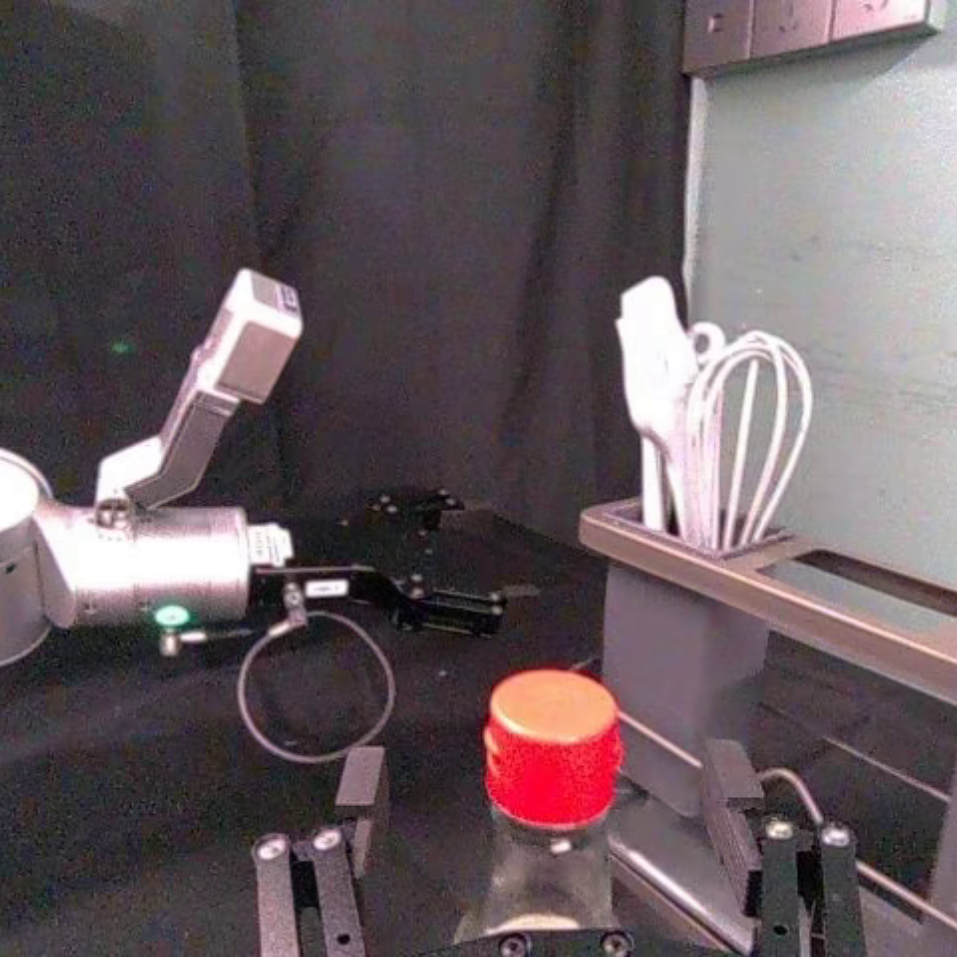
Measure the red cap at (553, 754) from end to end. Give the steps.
Actual span ≈ 3.6 cm
Edges: (553, 670), (553, 830)
Span in pixels = 830 - 670 = 160 px
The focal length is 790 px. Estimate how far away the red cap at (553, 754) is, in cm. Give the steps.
Distance from the camera = focal length × actual span / span in pixels = 790 × 3.6 / 160 = 17.8 cm
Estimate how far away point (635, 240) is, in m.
0.923
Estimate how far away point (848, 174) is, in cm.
79.3
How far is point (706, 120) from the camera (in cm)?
90.8
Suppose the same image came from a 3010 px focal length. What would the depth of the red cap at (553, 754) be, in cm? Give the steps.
Distance from the camera = focal length × actual span / span in pixels = 3010 × 3.6 / 160 = 67.7 cm
